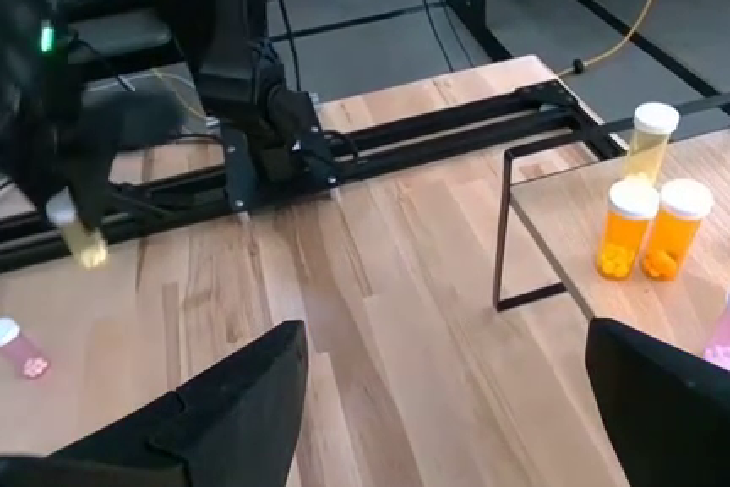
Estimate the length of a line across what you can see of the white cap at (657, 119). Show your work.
Real size ~ 2.8 cm
Edges: (634, 119), (678, 119)
Size in the image = 678 - 634 = 44 px
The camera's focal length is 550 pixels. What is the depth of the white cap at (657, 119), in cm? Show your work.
Distance from the camera = focal length * real size / size in the image = 550 * 2.8 / 44 = 35.0 cm
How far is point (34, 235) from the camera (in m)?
0.61
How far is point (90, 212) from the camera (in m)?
0.38
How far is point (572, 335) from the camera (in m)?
0.49
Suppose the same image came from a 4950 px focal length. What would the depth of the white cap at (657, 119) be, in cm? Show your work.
Distance from the camera = focal length * real size / size in the image = 4950 * 2.8 / 44 = 315.0 cm
